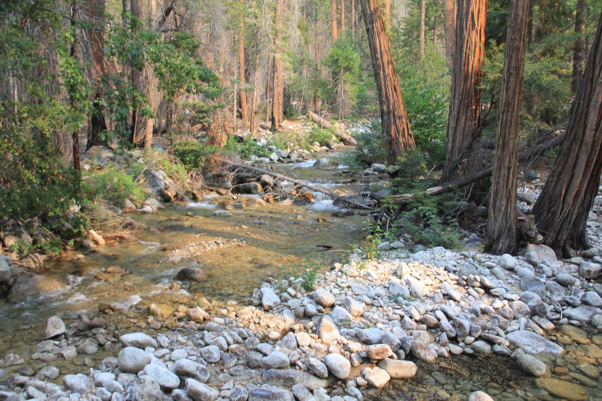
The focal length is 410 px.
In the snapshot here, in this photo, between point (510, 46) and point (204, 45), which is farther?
point (204, 45)

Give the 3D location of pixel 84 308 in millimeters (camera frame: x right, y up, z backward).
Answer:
(-2621, -1312, -5008)

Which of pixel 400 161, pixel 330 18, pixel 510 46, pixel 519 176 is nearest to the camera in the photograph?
pixel 510 46

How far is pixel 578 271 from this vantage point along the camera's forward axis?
535 centimetres

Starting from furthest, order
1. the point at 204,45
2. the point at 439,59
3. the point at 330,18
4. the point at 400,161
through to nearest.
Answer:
the point at 330,18 > the point at 439,59 > the point at 204,45 > the point at 400,161

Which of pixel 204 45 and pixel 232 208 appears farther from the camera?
pixel 204 45

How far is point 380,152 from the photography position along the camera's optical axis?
12.2 m

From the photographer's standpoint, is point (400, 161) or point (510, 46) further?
point (400, 161)

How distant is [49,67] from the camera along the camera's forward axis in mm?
6031

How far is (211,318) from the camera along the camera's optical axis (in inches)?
185

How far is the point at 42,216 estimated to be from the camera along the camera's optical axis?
6.52m

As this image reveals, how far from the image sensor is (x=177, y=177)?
38.4 feet

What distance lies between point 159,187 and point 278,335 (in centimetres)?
777

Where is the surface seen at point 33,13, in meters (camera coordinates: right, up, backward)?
(-3.49, 2.44, -5.41)

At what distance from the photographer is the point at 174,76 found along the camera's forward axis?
20.7ft

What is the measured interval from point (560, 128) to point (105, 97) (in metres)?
7.07

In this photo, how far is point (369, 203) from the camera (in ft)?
32.5

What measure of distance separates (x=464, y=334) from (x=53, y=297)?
16.4 ft

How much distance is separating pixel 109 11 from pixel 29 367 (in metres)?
15.9

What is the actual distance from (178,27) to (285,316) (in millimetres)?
13140

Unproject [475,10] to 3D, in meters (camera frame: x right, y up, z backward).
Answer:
(3.17, 3.45, -7.53)

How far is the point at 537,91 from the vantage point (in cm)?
737

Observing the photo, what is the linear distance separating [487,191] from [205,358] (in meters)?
5.72
